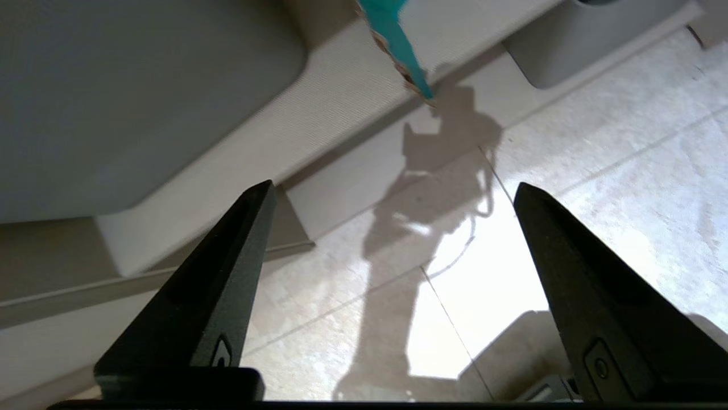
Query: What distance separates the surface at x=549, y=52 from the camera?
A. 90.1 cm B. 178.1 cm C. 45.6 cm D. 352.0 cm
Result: C
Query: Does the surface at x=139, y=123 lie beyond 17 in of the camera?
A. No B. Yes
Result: A
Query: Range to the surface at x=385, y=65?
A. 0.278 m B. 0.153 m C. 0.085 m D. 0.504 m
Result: A
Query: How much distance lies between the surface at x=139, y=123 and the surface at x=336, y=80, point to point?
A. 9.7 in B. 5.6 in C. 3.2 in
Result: B
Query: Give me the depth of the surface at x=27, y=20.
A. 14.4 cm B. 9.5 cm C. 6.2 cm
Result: A
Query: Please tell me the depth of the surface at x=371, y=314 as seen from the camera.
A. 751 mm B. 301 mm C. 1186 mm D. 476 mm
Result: A
